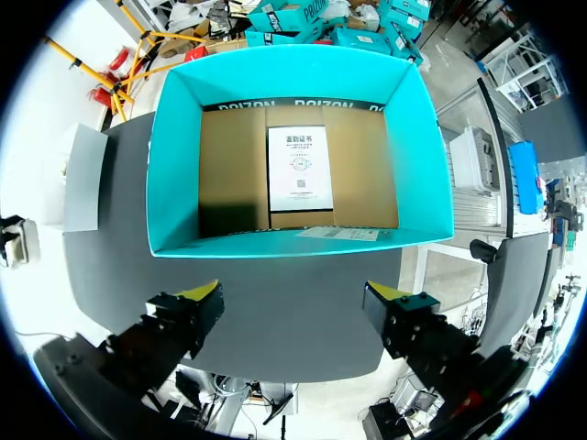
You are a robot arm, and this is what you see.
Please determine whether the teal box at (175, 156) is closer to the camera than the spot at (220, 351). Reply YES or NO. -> YES
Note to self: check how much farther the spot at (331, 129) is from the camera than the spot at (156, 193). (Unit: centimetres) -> 13.5
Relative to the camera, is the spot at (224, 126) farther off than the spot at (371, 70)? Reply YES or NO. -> YES
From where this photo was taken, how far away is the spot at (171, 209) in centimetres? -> 24.3
